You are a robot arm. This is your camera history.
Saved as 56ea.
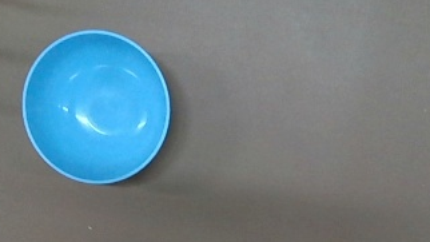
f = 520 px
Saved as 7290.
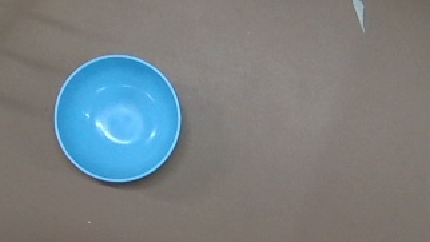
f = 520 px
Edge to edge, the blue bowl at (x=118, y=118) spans 0.137 metres.
